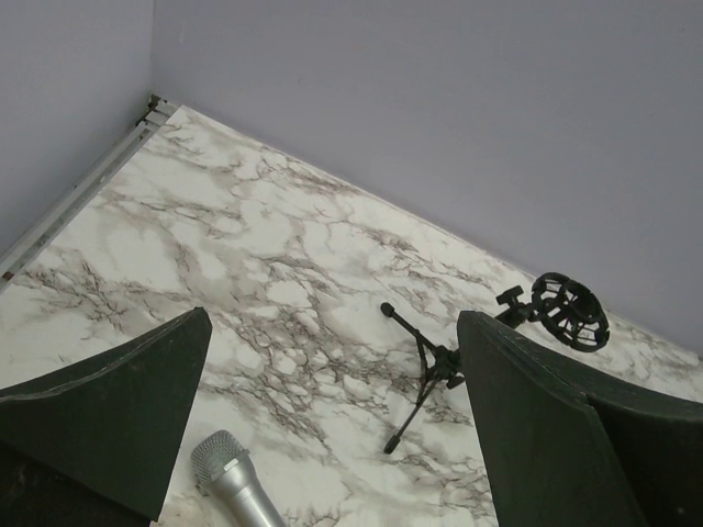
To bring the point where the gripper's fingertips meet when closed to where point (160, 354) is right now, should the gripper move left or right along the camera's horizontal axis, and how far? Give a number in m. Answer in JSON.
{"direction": "left", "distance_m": 0.043}

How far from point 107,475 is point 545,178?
693mm

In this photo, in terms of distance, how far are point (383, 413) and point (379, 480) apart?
0.076 metres

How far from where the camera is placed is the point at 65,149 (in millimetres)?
510

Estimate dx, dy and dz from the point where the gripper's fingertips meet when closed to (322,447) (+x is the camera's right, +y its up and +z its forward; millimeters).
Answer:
(-28, -175, 315)

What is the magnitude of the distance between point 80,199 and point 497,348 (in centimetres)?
56.3

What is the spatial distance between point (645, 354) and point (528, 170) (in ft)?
1.464

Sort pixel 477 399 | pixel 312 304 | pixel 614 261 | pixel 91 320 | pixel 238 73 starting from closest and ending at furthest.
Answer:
1. pixel 477 399
2. pixel 91 320
3. pixel 312 304
4. pixel 238 73
5. pixel 614 261

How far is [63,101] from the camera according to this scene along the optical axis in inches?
18.51

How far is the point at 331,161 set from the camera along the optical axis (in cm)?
71.4

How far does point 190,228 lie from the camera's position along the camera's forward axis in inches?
21.71

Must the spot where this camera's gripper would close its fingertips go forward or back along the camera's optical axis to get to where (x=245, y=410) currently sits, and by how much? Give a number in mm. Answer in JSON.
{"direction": "forward", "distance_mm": 305}

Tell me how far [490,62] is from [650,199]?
336 millimetres

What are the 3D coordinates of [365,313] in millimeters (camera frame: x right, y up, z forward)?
(15, -61, 590)

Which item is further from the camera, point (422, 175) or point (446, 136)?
point (422, 175)

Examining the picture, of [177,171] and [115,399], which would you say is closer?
[115,399]

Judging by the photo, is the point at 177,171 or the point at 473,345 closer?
the point at 473,345

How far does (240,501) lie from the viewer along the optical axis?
371 millimetres

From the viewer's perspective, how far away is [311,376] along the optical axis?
507mm

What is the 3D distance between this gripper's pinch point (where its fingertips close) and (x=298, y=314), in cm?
40.4

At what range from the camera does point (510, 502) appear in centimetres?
10.4

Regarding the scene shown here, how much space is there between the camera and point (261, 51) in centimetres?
59.9

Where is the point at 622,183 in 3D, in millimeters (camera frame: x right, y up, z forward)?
(404, 128, 642)

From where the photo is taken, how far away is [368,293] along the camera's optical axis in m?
0.611

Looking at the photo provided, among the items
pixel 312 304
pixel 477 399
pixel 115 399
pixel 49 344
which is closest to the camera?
pixel 115 399

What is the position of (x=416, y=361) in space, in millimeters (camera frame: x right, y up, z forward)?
(84, -125, 580)

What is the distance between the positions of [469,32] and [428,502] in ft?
1.844
